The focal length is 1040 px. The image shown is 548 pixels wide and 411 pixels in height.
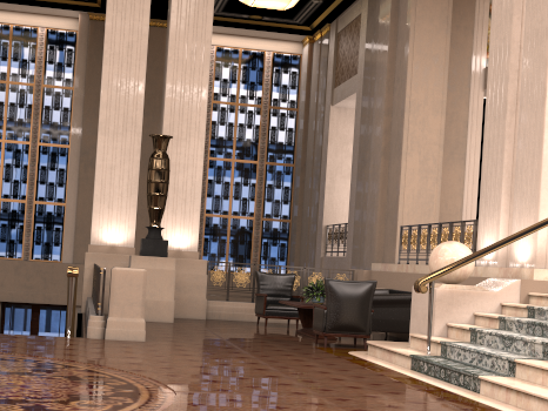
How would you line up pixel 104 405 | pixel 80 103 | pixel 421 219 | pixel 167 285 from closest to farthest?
pixel 104 405 → pixel 167 285 → pixel 421 219 → pixel 80 103

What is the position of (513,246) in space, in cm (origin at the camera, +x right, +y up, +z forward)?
(273, -47, 1181)

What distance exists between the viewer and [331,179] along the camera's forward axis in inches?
881

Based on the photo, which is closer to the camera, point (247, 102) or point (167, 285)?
point (167, 285)

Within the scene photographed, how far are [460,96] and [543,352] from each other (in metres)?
9.84

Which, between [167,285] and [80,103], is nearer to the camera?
[167,285]

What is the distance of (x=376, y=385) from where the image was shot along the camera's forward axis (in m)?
8.52

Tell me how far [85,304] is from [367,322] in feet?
18.5

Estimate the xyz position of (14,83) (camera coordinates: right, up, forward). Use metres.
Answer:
(-5.90, 2.76, 23.76)

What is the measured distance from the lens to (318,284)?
14265 millimetres

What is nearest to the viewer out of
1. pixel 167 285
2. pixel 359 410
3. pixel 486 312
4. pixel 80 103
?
pixel 359 410

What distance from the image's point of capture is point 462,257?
11192 millimetres

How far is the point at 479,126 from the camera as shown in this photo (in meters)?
18.0

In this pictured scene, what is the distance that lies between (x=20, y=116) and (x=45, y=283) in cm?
395

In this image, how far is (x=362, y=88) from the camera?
1979cm

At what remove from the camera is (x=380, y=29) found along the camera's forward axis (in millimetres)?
18306

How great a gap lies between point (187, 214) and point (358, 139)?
14.6ft

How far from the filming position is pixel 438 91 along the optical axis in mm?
17109

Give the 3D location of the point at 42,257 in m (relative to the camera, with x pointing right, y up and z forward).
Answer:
(-5.28, -1.20, 23.70)

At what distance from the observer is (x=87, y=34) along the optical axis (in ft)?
77.3

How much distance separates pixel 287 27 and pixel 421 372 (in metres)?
15.4

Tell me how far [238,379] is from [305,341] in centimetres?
498

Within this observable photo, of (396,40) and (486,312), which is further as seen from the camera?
(396,40)
